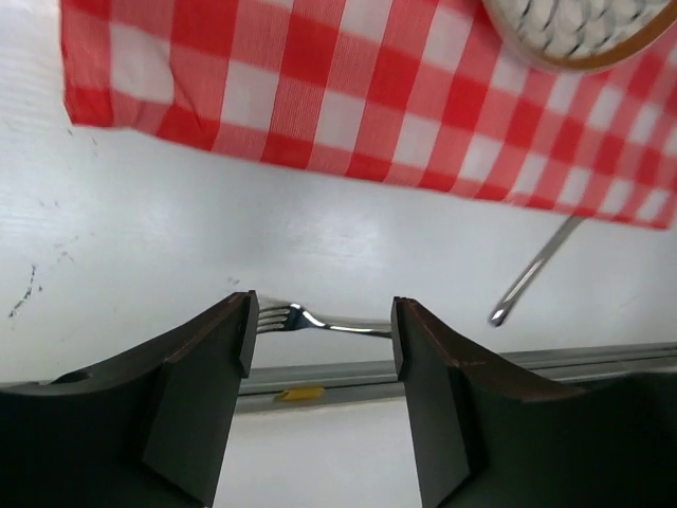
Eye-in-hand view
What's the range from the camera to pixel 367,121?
It's 10.3 in away.
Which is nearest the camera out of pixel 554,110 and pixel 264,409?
Pixel 554,110 is nearer.
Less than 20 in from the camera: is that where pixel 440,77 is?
Yes.
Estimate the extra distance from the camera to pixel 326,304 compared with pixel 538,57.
Pixel 326,304 is 2.8 in farther back.
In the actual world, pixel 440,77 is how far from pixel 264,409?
Approximately 11.7 in.
